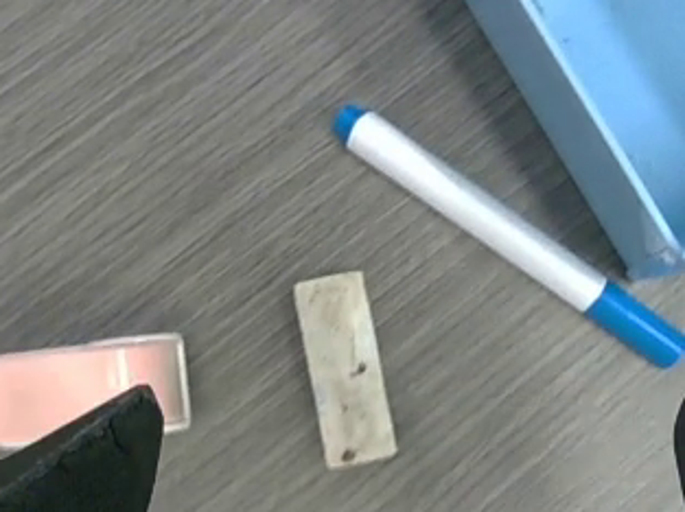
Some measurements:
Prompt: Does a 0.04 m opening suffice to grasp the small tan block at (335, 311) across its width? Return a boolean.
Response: True

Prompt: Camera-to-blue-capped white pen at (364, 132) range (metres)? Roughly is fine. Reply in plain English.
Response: Roughly 0.25 m.

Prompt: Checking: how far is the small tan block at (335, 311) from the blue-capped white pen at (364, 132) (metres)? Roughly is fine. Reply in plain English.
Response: It comes to 0.05 m.

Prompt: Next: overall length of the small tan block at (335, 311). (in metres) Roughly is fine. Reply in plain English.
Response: I make the small tan block at (335, 311) about 0.05 m.

